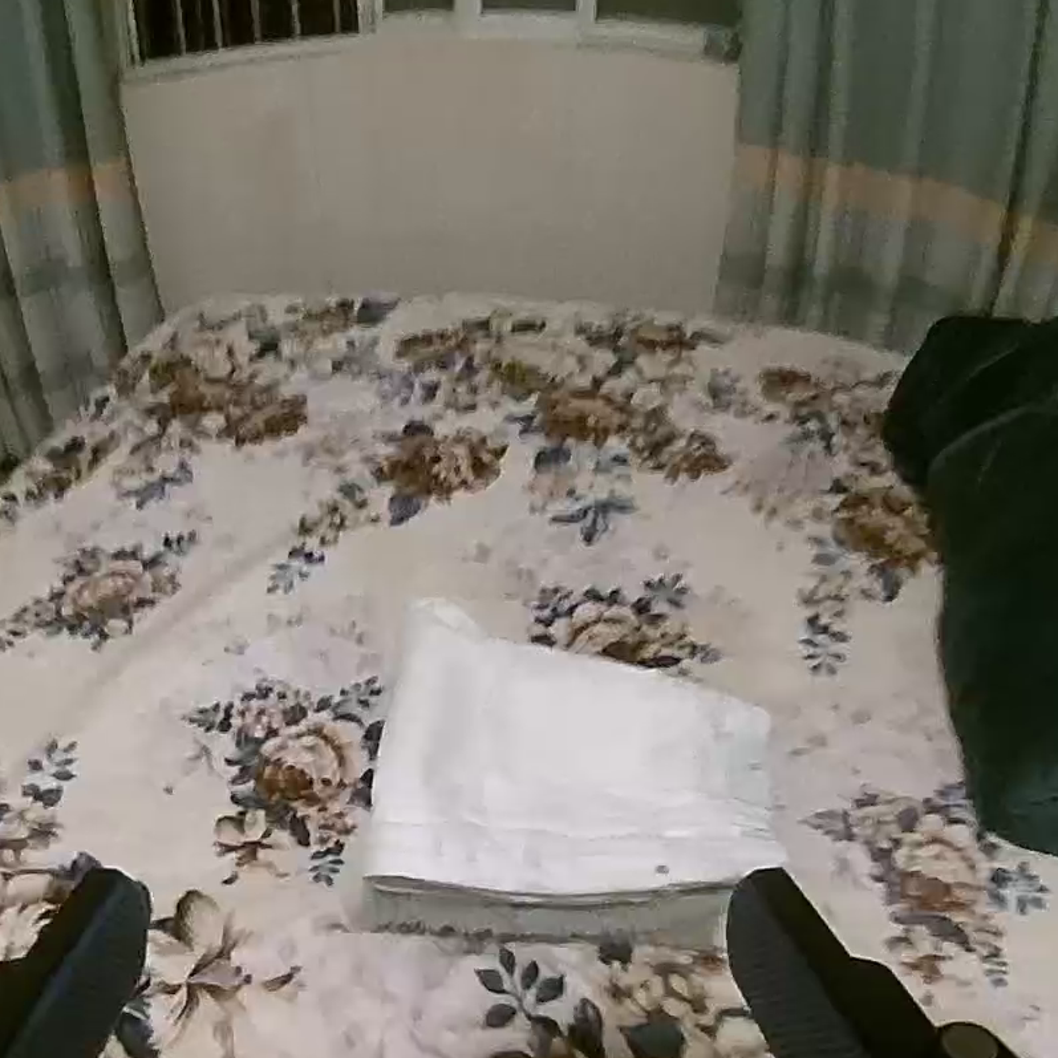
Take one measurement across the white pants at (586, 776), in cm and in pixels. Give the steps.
Physical size ≈ 22.5 cm
Edges: (553, 941), (610, 659)
Size in pixels = √((610 - 553)² + (941 - 659)²) = 288 px
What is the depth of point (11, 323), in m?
1.723
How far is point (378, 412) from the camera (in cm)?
113.7
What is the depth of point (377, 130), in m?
1.431
